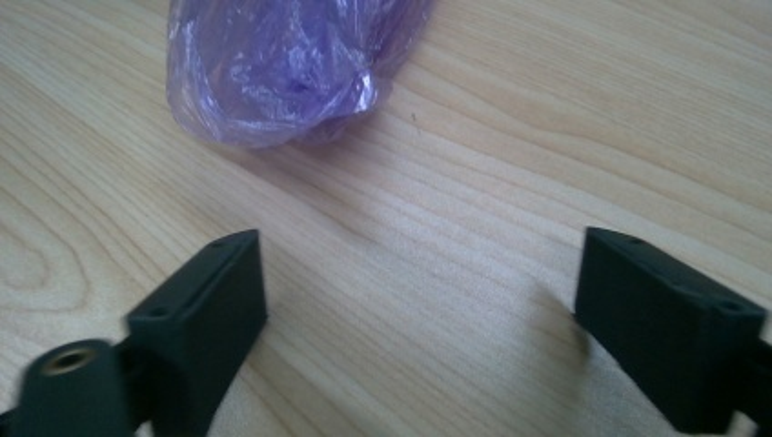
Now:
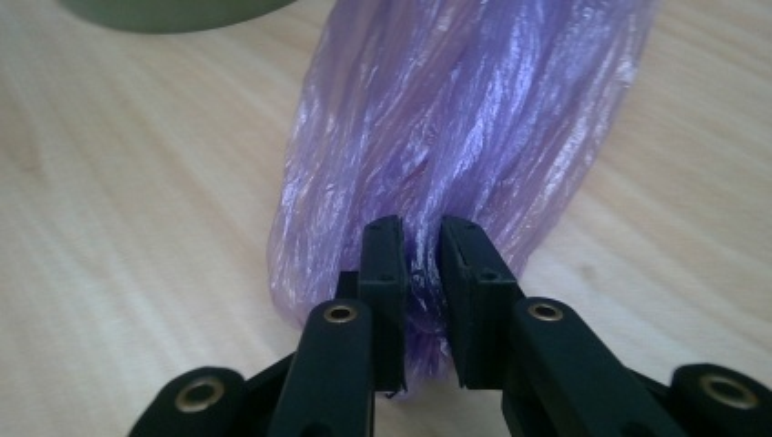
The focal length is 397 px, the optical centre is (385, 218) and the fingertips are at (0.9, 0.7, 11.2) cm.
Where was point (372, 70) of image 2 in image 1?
out of view
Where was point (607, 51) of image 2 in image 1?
out of view
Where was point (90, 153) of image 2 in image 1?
out of view
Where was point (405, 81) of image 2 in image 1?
out of view
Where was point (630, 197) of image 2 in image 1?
[447, 62]
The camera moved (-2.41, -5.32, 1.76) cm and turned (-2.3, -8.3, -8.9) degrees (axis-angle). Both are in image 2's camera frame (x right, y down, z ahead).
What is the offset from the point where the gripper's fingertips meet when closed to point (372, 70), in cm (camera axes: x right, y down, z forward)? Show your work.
Same point in image 1: out of view, so can't triangulate
Depth: about 13.5 cm
Right of the camera = (x - centre x) * depth / focal length = (372 - 385) * 13.5 / 397 = -0.4 cm
Down from the camera = (y - centre y) * depth / focal length = (70 - 218) * 13.5 / 397 = -5.0 cm
Offset = (right, down, depth) - fingertips = (-0.4, -5.0, 13.5) - (0.9, 0.7, 11.2) = (-1.3, -5.7, 2.3) cm
Would the fingertips close on that exact spot? no
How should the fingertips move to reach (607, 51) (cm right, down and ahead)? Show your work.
Same point in image 1: out of view, so can't triangulate
Depth: about 14.1 cm
Right of the camera = (x - centre x) * depth / focal length = (607 - 385) * 14.1 / 397 = 7.9 cm
Down from the camera = (y - centre y) * depth / focal length = (51 - 218) * 14.1 / 397 = -5.9 cm
Offset = (right, down, depth) - fingertips = (7.9, -5.9, 14.1) - (0.9, 0.7, 11.2) = (7.0, -6.6, 2.9) cm
Would the fingertips close on that exact spot? no
